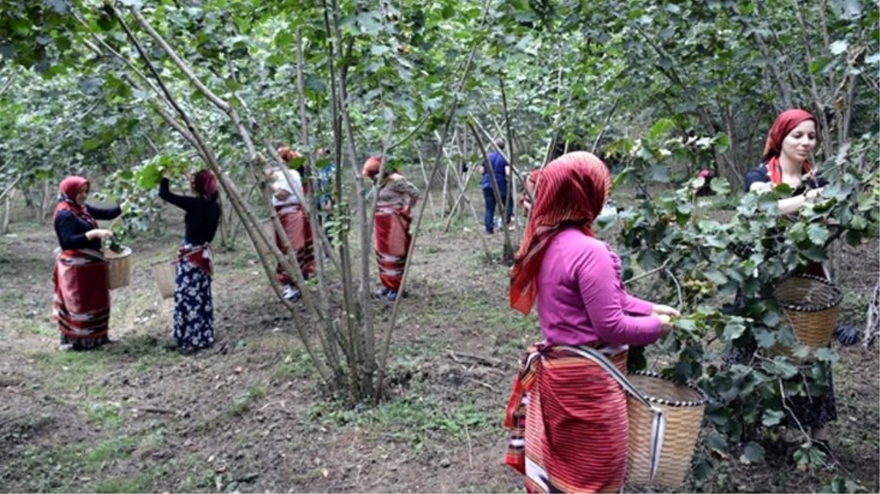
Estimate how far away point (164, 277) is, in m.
6.43
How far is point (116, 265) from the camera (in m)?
6.57
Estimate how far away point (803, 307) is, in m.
3.08
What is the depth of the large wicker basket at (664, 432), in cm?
248.0
